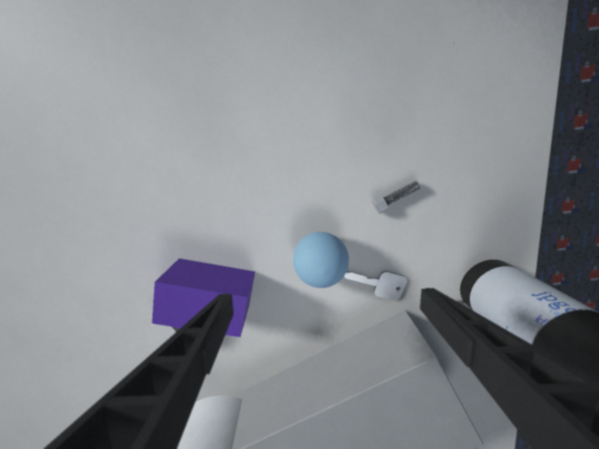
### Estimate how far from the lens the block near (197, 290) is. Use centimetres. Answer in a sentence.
Measured from the camera, the block near (197, 290) is 19.2 cm away.

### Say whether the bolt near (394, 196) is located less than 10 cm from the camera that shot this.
nope

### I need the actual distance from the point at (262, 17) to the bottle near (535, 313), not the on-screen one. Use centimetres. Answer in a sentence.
The real-world distance between the point at (262, 17) and the bottle near (535, 313) is approximately 26.3 cm.

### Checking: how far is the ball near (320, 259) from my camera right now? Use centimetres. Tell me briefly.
The depth of the ball near (320, 259) is 18.9 cm.

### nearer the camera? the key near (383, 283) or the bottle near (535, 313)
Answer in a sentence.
Depth-wise, of the key near (383, 283) and the bottle near (535, 313), the nearer is the bottle.

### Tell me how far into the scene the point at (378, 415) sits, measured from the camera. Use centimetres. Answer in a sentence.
Seen from the camera, the point at (378, 415) lies at a depth of 20.5 cm.

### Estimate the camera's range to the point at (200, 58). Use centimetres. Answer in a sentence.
Along the camera's viewing axis, the point at (200, 58) is 19.1 cm out.

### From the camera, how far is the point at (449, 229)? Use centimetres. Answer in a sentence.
The distance from the camera to the point at (449, 229) comes out to 22.8 cm.

